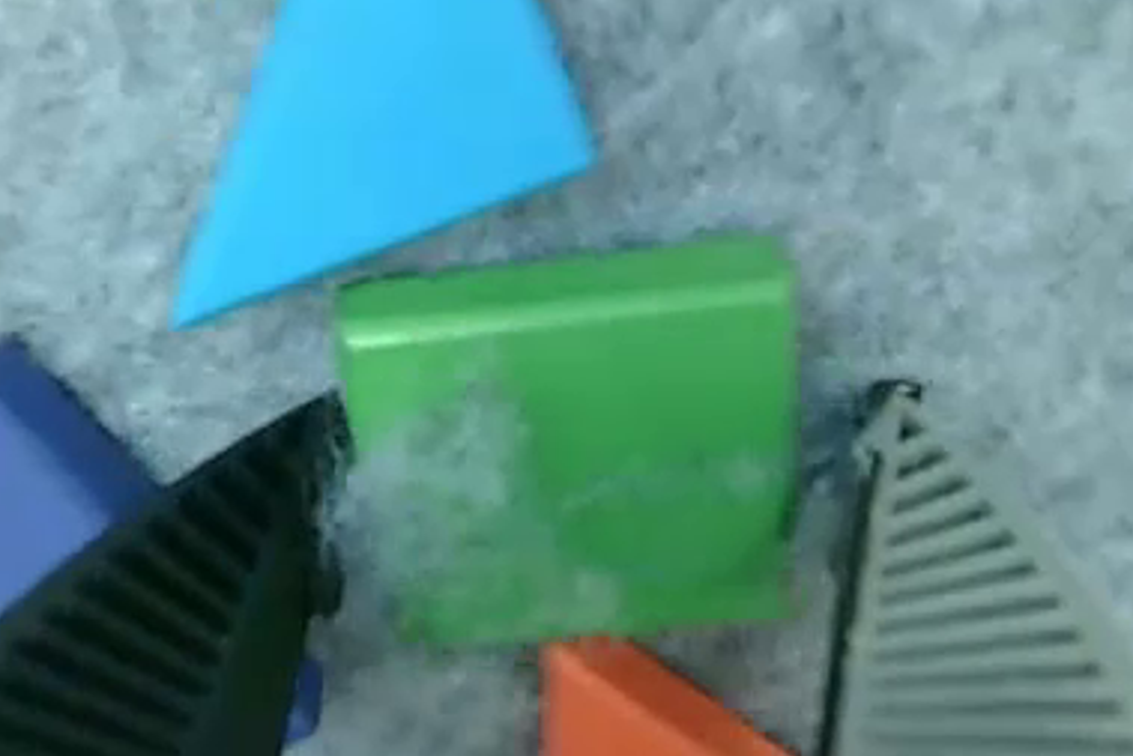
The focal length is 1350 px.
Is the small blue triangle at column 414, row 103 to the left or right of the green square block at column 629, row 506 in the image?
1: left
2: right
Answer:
1: left
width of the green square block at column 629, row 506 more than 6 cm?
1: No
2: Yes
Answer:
1: No
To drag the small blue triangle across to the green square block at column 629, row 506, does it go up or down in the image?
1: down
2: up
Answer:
1: down
